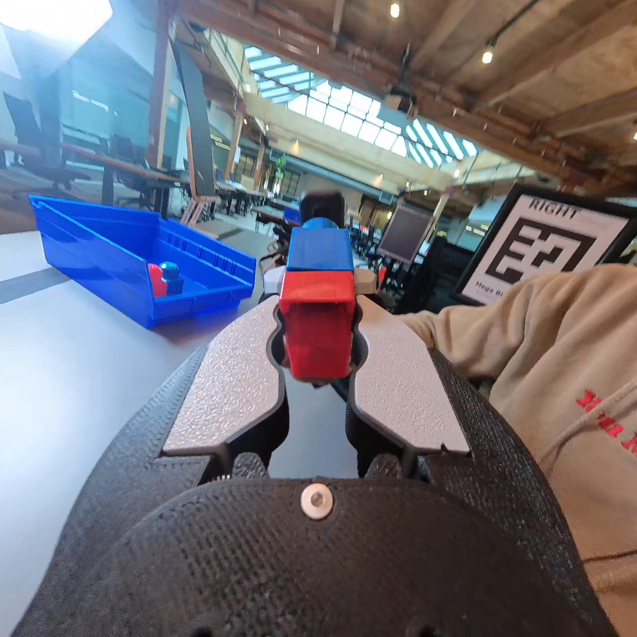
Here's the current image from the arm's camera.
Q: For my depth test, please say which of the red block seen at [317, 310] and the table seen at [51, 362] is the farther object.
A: table
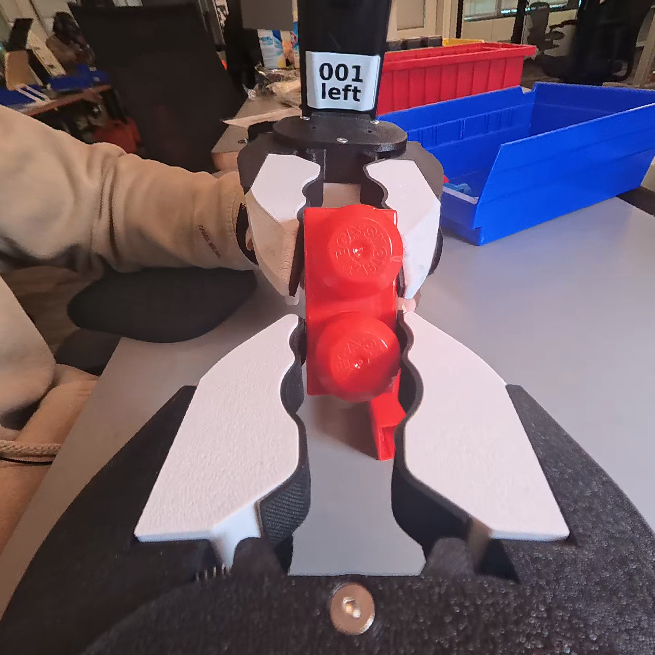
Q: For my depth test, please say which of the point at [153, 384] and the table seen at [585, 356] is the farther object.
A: point at [153, 384]
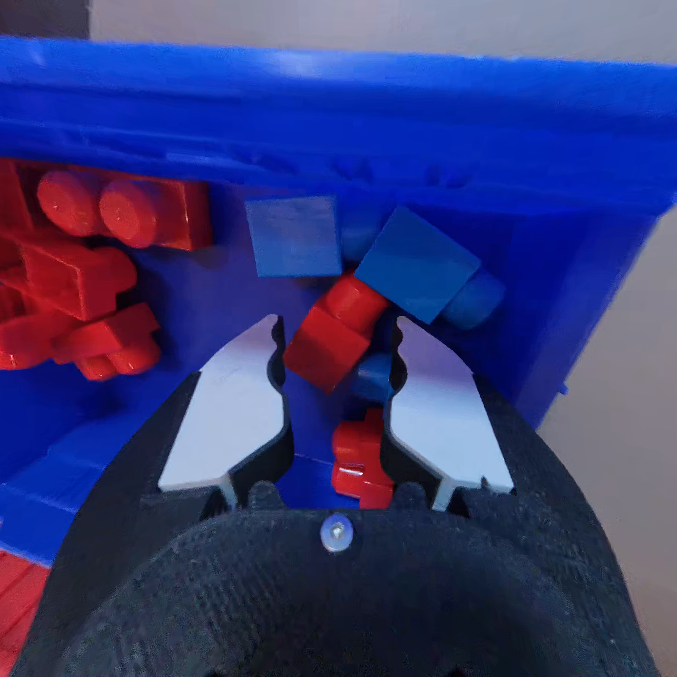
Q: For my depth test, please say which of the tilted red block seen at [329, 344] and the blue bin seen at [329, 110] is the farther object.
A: tilted red block
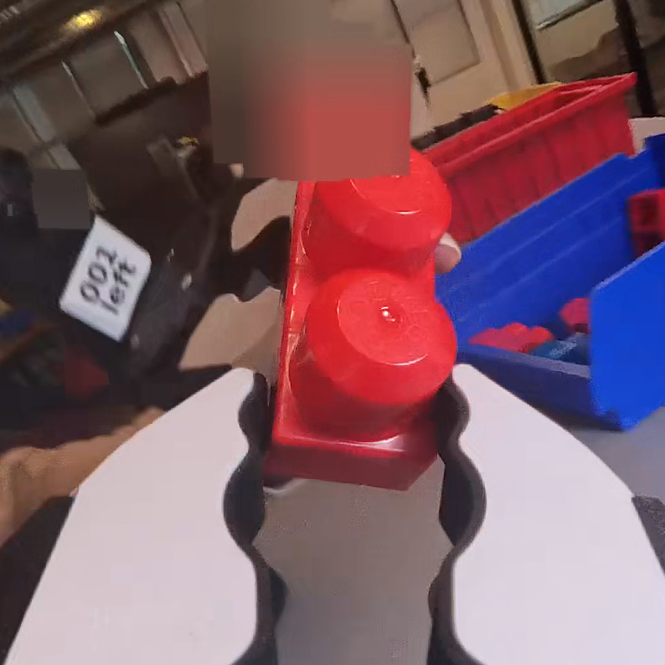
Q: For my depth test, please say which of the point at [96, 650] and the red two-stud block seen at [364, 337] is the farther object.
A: red two-stud block seen at [364, 337]
